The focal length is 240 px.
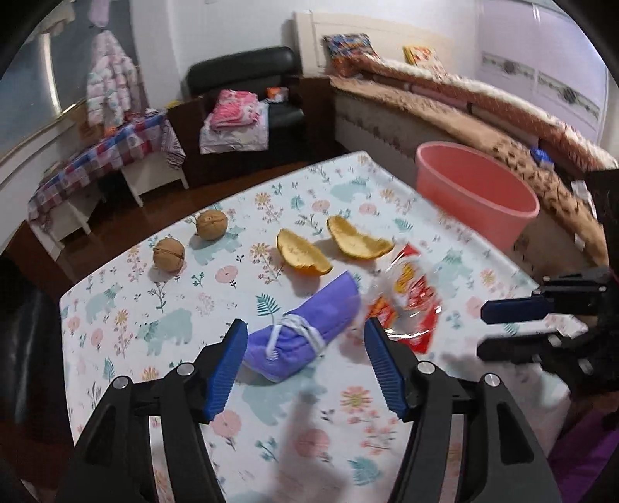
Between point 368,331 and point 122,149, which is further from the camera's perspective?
point 122,149

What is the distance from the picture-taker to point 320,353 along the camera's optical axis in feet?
0.563

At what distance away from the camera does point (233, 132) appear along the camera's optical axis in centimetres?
107.5

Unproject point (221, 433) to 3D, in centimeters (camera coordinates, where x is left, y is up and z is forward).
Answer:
(6.1, -12.2, 13.1)

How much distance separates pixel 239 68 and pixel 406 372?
187.6 cm

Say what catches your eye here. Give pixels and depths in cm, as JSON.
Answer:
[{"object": "desk", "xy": [116, 309], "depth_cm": 19.9}]

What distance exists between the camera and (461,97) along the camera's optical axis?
0.634 metres

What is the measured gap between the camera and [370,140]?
1.013 meters

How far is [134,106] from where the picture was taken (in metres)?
1.035

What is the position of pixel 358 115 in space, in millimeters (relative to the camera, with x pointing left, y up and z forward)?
(-254, 743, 1017)

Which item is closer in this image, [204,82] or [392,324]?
[392,324]

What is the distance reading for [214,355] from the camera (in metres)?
0.086

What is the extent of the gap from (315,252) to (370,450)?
175 millimetres

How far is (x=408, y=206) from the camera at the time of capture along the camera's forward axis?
280mm

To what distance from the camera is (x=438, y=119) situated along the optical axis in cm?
58.7

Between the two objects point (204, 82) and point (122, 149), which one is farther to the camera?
point (204, 82)

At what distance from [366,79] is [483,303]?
157.3 centimetres

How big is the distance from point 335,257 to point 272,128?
1.194 metres
